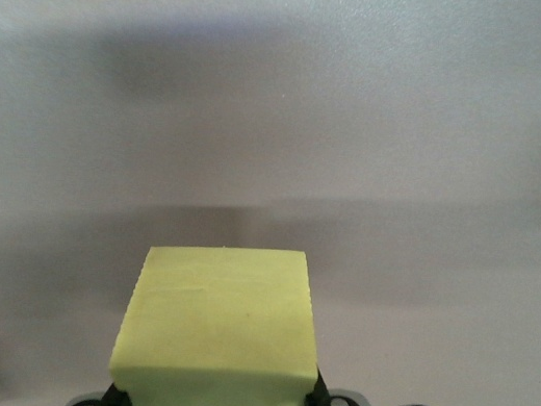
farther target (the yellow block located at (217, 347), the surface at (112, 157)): surface at (112, 157)
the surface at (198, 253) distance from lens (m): 0.159
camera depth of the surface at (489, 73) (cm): 19.6
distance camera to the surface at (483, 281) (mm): 245
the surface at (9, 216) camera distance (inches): 9.0
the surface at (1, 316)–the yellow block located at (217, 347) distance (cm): 22.4
